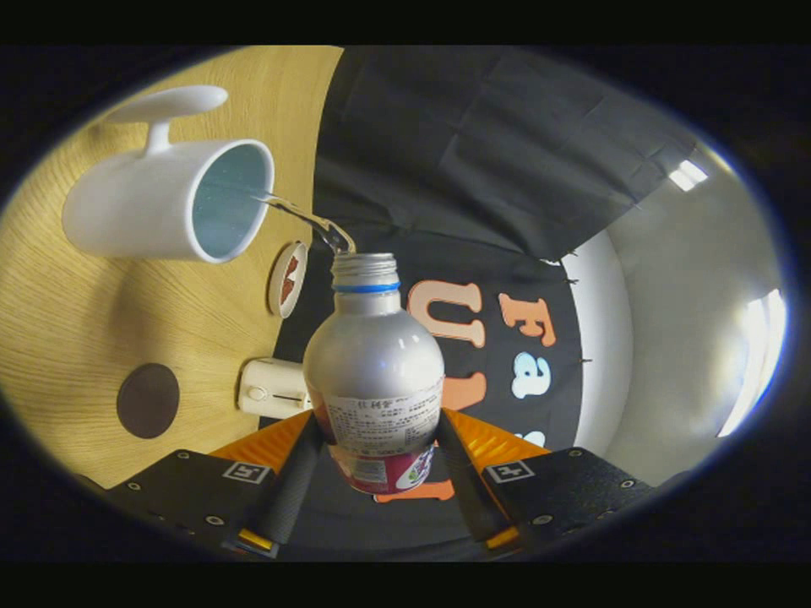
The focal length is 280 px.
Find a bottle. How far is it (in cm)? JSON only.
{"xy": [374, 360], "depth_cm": 10.0}
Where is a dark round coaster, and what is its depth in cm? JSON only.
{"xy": [149, 393], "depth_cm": 17.6}
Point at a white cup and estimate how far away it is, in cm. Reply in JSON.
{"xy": [164, 203], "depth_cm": 6.3}
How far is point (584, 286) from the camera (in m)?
1.451
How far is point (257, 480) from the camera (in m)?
0.067
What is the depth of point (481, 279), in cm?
102.6
